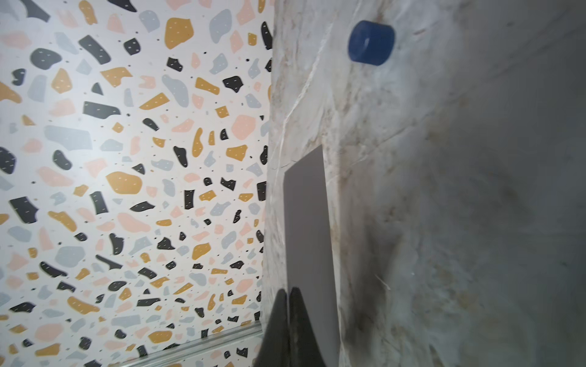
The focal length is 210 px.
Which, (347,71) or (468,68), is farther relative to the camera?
(347,71)

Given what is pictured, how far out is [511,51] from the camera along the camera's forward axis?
0.094 meters

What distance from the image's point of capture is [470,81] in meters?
0.110

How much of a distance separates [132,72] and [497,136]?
1.748 ft

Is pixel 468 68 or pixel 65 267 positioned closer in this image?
pixel 468 68

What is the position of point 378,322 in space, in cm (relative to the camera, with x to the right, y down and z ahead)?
(8.1, 11.9, 18.6)

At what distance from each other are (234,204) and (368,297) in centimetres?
44.9

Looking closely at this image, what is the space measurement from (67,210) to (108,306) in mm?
289

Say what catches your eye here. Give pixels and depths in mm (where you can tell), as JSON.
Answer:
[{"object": "small blue cap", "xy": [371, 43], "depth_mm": 149}, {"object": "envelope", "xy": [306, 222]}]

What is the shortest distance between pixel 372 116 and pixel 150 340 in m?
0.883

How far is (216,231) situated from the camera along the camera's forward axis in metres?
0.594

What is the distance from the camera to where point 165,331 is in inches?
26.23

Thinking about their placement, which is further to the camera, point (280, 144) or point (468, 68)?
point (280, 144)

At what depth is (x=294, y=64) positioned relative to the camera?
325 millimetres

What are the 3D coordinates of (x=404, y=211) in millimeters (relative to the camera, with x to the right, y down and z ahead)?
(86, 21, 152)

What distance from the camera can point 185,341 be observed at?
2.330ft

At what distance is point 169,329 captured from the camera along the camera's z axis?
669 millimetres

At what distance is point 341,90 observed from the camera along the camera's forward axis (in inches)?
8.50
